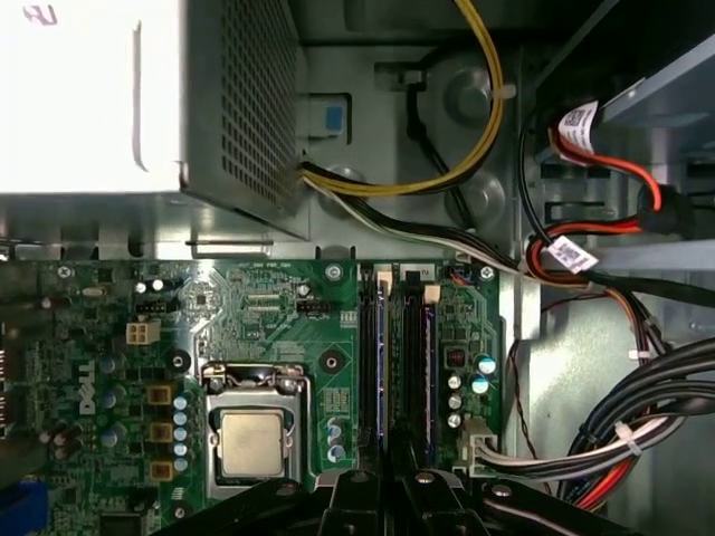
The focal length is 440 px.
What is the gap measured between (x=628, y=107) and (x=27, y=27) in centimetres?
15.5

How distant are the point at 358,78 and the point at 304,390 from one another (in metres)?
0.16

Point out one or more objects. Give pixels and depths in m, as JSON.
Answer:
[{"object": "processor socket", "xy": [250, 437], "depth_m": 0.209}]

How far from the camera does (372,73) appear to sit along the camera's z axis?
0.22 m

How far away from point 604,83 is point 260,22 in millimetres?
112

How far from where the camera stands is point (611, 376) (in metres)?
0.23

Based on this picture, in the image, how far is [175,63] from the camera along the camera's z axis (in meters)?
0.07

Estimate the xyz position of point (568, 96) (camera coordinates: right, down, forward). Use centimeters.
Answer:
(7.4, -6.2, 15.3)

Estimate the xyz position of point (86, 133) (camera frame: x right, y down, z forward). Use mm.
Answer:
(-44, -23, 72)

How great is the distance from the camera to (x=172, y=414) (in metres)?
0.21

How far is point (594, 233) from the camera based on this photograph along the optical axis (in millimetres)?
163

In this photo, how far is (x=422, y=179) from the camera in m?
0.22

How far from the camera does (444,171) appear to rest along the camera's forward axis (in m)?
0.22

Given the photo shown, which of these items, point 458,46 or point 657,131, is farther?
point 458,46

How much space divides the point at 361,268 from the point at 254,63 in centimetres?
10.4

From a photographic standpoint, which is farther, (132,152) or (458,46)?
(458,46)

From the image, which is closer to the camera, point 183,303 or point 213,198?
point 213,198

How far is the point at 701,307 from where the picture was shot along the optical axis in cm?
15.8
